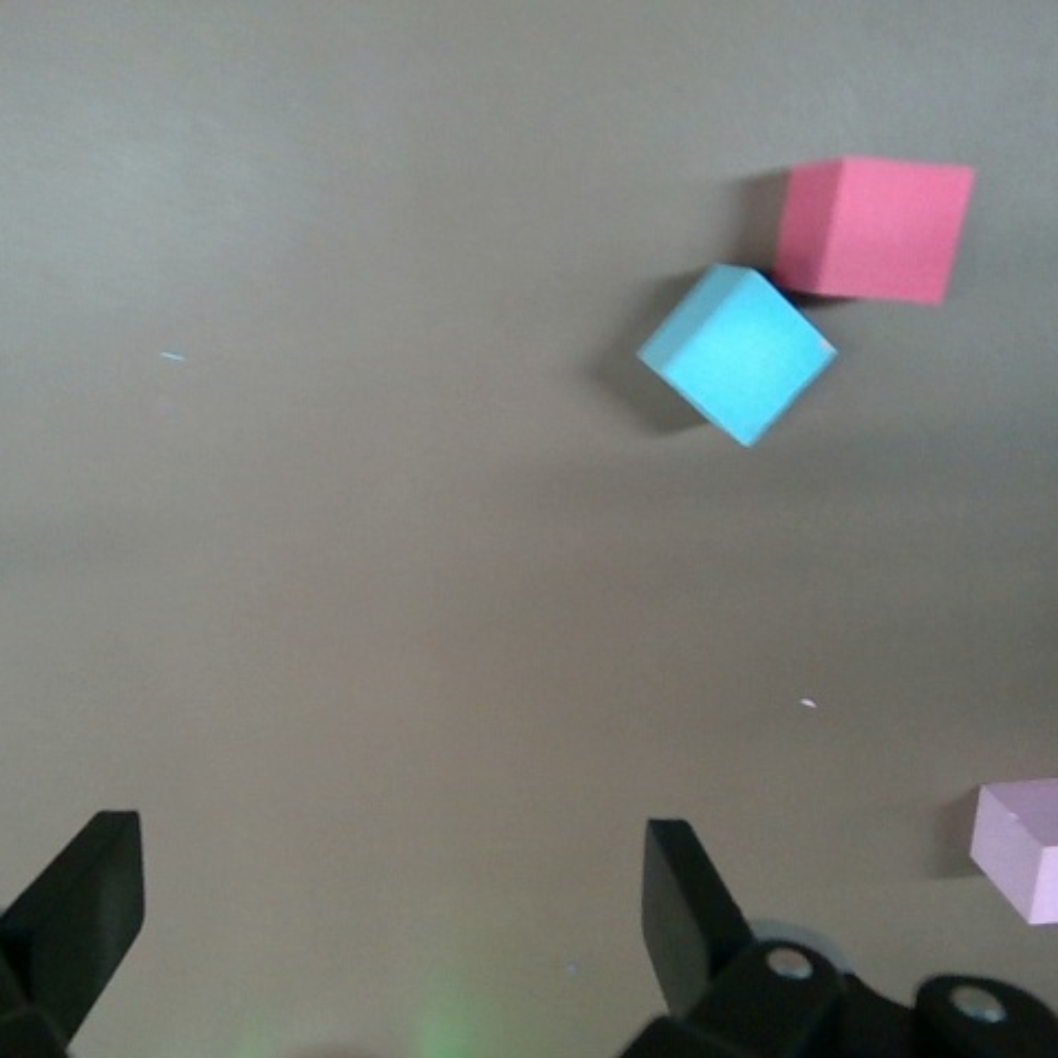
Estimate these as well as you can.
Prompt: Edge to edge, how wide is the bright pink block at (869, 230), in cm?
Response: 8.1 centimetres.

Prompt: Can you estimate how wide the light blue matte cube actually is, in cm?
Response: 7.3 centimetres.

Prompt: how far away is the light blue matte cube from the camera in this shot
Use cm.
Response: 40.6 centimetres.

